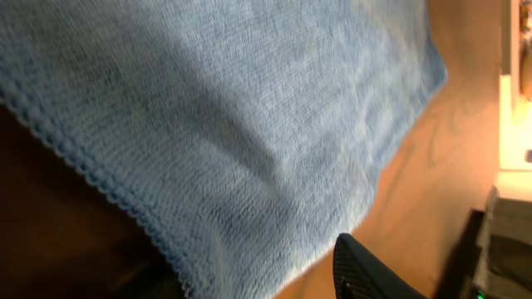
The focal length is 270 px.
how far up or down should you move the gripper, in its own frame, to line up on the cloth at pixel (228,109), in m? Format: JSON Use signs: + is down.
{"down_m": -0.04}
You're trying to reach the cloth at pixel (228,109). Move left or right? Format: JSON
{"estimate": "left"}
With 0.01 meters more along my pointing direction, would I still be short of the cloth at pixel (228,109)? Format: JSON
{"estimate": true}
